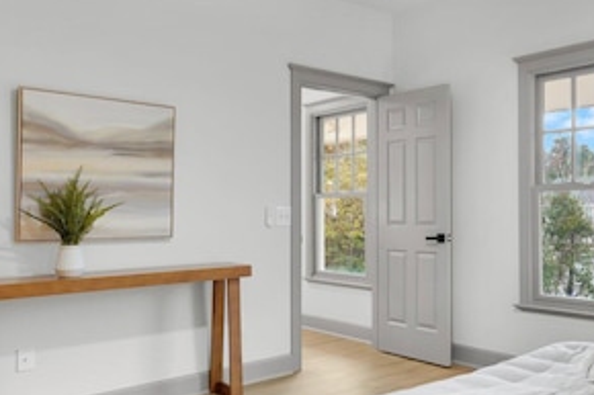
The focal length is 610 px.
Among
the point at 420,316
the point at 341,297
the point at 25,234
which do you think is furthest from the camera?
the point at 341,297

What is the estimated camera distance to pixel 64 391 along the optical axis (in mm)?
3877

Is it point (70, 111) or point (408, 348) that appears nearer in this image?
point (70, 111)

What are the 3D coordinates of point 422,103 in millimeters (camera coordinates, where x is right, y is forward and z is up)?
(1058, 4984, 777)

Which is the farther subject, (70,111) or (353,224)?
(353,224)

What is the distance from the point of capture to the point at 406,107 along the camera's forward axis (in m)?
5.15

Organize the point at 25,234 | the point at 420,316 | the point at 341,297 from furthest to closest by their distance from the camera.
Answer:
the point at 341,297 → the point at 420,316 → the point at 25,234

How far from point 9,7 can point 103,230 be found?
1334mm

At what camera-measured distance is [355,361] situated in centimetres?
503

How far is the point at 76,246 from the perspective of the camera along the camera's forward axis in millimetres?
3704

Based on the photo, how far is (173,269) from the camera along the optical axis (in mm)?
4079

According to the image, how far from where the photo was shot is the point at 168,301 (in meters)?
4.28

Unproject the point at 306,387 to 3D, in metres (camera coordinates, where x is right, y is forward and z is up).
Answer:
(0.09, 4.33, -1.33)

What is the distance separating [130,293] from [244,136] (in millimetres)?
1329

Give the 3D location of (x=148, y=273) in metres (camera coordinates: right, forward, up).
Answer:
(-0.82, 3.81, -0.44)

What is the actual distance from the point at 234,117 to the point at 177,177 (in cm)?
61

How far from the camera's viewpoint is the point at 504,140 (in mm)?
4419

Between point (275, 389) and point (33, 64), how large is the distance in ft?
8.21

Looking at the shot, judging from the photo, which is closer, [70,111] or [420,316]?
[70,111]

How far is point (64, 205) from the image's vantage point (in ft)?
12.2

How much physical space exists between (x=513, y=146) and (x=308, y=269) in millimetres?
3028

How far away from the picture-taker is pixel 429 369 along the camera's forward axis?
466cm

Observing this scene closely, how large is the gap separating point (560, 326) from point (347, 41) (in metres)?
2.85
